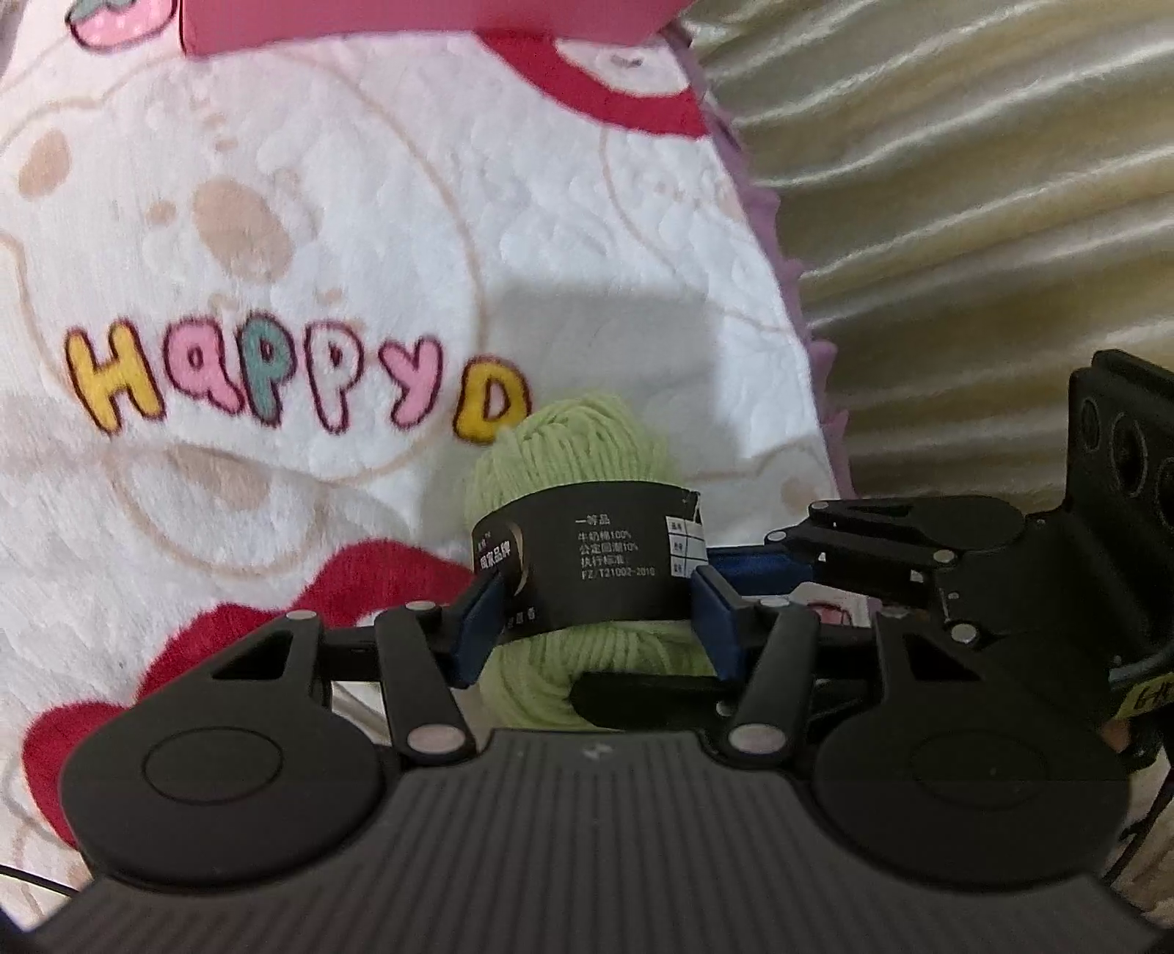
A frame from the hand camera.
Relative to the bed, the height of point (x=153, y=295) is 0 millimeters.
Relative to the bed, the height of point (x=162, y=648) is 17 millimeters.
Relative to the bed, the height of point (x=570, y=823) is 156 millimeters.
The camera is 201 millimeters above the bed.
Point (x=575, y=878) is 162 millimeters above the bed.
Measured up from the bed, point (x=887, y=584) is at 120 millimeters.
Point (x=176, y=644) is 16 millimeters above the bed.
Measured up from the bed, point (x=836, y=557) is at 101 millimeters.
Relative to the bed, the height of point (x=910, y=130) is 66 millimeters.
